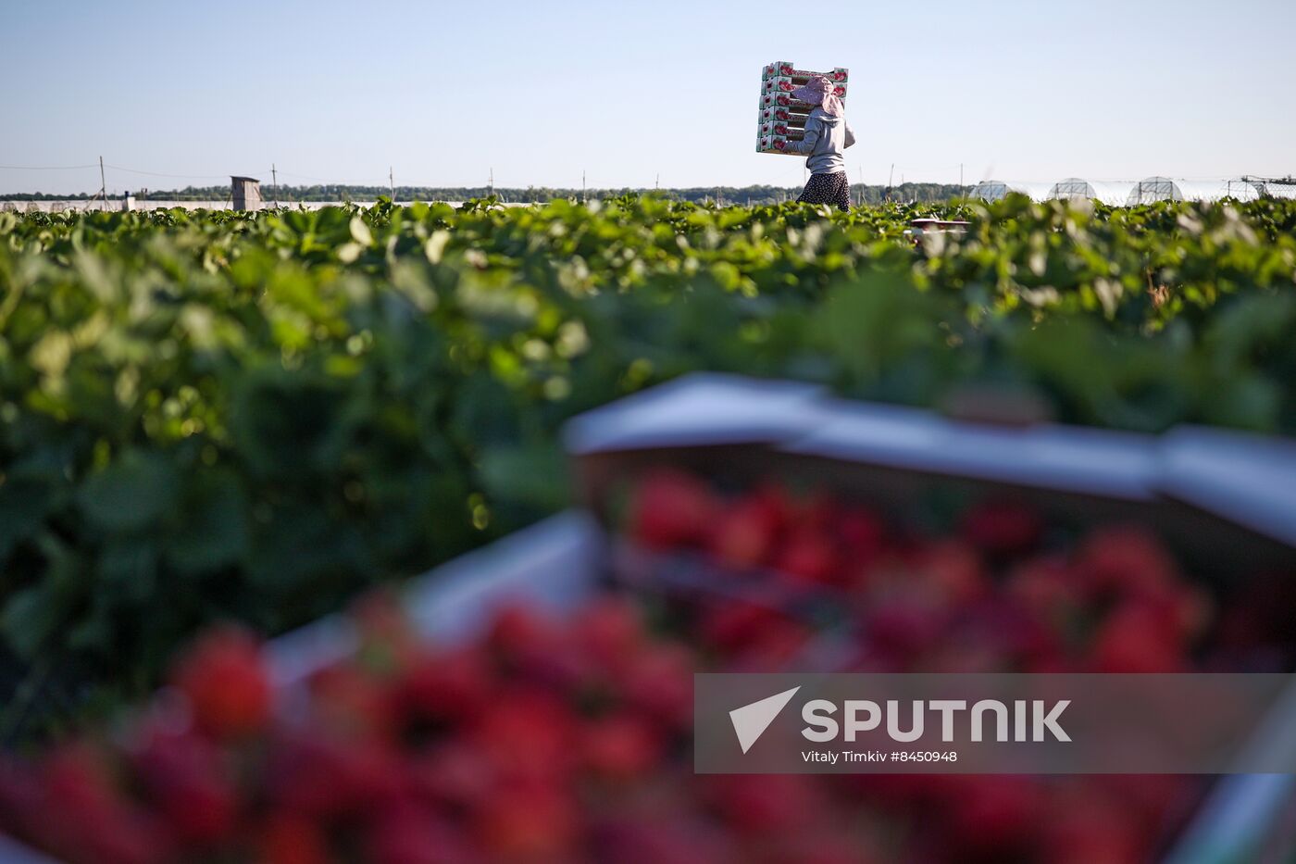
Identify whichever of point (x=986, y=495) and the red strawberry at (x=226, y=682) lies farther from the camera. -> Point (x=986, y=495)
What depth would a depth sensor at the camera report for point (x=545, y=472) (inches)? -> 36.3 inches
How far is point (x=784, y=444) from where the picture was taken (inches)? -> 33.6 inches
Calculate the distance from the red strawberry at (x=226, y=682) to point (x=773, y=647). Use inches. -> 9.6 inches
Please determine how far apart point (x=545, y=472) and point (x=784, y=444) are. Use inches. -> 5.9 inches
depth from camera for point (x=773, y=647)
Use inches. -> 28.3 inches
